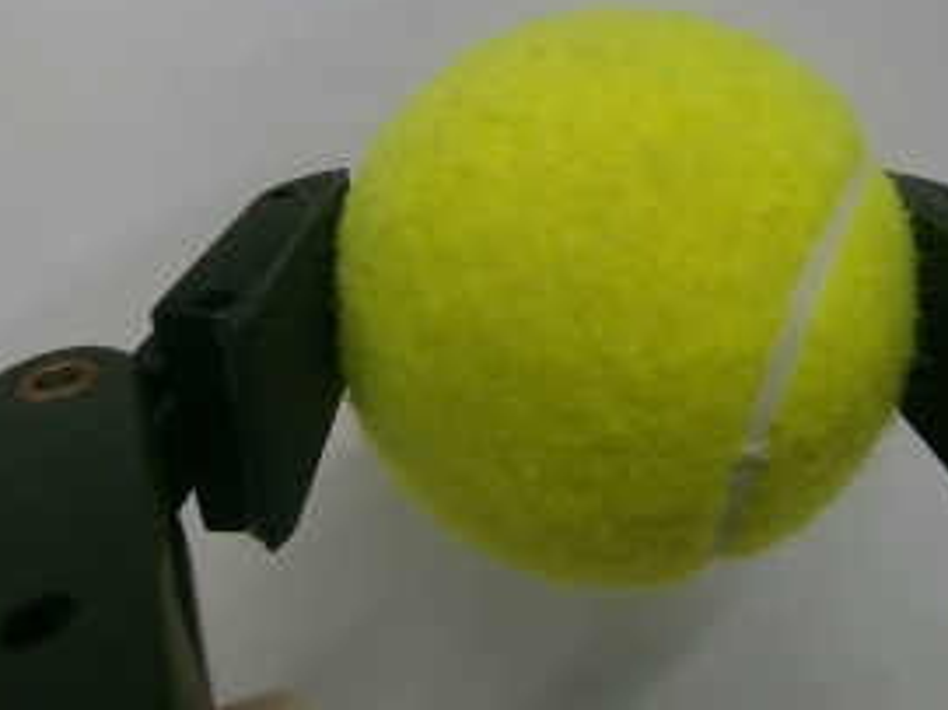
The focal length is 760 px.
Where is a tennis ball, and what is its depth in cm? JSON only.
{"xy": [627, 260], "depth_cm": 7.4}
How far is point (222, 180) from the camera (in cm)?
16.1
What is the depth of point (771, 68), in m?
0.09
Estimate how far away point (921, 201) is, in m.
0.10
